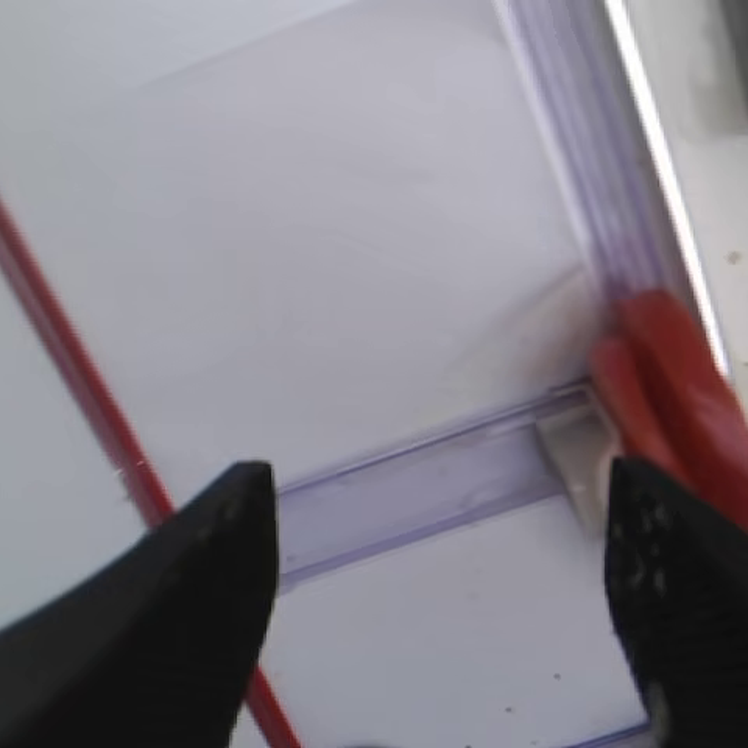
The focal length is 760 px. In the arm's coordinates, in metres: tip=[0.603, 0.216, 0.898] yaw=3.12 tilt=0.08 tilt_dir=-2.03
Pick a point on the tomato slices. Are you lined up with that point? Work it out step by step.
Tomato slices: at (686, 423)
Spot straight below the gripper: (424, 316)
Error right in the picture ≈ 0.060 m
Error up in the picture ≈ -0.010 m
Picture right, in the arm's axes = (cos(yaw), sin(yaw)) = (cos(3.12), sin(3.12)) = (-1.000, 0.022)
Picture up, in the arm's axes = (-sin(yaw), cos(yaw)) = (-0.022, -1.000)
Move = error right × picture right + error up × picture up = 0.060 × (-1.000, 0.022) + (-0.010) × (-0.022, -1.000) = (-0.060, 0.011) m
New position = tip + move = (0.603, 0.216) + (-0.060, 0.011) = (0.543, 0.227) m
Distance to move = √((-0.060)² + 0.011²) = 0.061 m
Lined up (within 0.02 m)? 0.061 ≥ 0.02, so no
